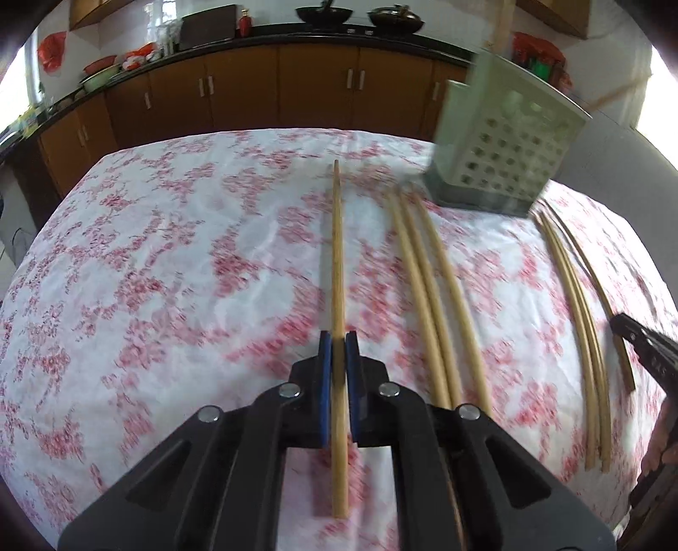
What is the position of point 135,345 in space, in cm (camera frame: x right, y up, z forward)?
(-11.8, -4.0, 11.4)

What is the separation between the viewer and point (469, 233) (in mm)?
195

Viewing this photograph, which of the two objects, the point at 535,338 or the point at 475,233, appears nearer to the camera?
the point at 535,338

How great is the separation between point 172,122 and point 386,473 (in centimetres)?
167.1

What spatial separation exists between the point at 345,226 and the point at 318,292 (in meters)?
0.060

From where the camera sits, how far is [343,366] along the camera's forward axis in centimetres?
11.8

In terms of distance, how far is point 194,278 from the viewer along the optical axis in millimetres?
146

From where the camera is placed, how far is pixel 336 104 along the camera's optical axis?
1.099 m

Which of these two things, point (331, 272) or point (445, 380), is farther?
point (331, 272)

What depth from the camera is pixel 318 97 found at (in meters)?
1.063

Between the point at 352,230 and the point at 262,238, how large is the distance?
2.49 inches

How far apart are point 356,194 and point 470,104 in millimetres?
120

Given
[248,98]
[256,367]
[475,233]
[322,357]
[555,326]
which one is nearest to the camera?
[322,357]

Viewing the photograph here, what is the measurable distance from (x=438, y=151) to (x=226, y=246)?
195mm

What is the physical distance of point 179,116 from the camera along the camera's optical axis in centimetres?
104.4

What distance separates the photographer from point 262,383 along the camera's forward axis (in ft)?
0.374

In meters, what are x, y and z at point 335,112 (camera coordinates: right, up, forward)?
(-0.008, 0.831, 1.134)

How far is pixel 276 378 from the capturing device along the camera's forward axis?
0.116 meters

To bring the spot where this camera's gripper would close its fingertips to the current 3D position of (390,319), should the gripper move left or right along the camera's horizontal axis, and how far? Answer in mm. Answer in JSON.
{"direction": "right", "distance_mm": 30}

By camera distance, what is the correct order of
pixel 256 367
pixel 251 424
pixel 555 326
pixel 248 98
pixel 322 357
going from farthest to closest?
pixel 248 98 > pixel 555 326 > pixel 256 367 > pixel 322 357 > pixel 251 424

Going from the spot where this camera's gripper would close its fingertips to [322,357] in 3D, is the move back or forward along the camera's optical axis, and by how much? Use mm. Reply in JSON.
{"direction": "back", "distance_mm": 34}

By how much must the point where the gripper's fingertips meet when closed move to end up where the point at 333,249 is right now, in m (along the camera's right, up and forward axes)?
(-0.002, 0.053, 0.037)

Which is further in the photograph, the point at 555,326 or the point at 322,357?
the point at 555,326

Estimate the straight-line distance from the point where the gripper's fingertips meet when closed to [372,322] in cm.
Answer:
2.3

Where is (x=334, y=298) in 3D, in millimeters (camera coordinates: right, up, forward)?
(-1, -12, 144)

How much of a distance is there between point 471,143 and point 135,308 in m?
0.265

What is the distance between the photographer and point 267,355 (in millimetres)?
123
